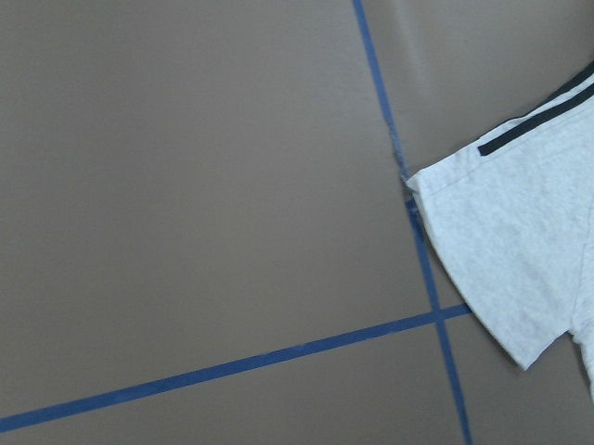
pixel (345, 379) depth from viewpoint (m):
0.379
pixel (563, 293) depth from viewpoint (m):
0.440
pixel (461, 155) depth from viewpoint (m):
0.449
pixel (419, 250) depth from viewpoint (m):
0.422
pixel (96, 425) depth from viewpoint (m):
0.332
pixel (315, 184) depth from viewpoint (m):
0.414
